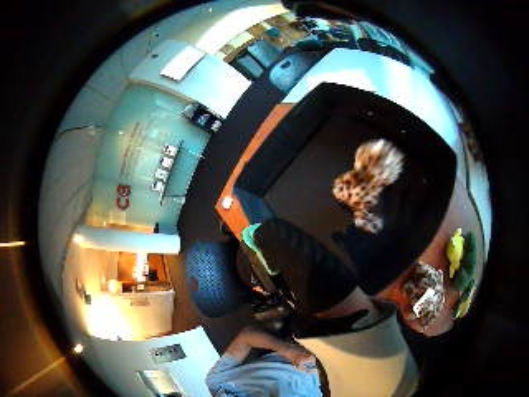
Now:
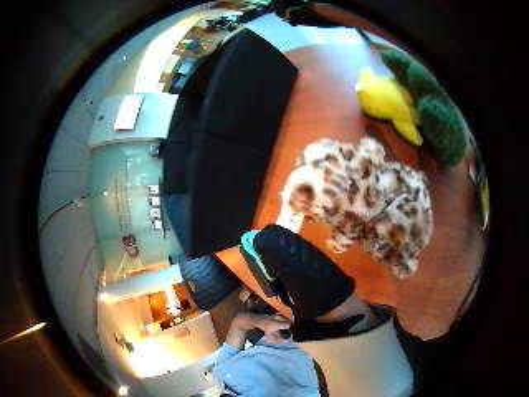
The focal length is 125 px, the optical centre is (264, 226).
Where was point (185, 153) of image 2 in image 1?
[285, 153]
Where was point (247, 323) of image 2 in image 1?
[266, 344]
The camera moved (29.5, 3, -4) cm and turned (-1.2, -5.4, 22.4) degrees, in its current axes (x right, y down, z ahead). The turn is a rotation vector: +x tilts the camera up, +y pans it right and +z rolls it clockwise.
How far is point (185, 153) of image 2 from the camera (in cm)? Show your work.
Same point in image 1: (285, 153)
Lens distortion: too large to triangulate
Estimated depth ≈ 37.6 cm
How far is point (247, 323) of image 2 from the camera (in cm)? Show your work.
Same point in image 1: (266, 344)
Lens distortion: too large to triangulate
Estimated depth ≈ 42.6 cm
